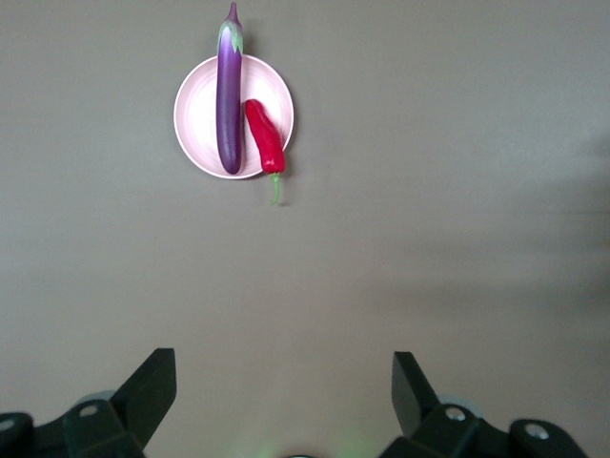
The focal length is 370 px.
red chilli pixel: 265,137
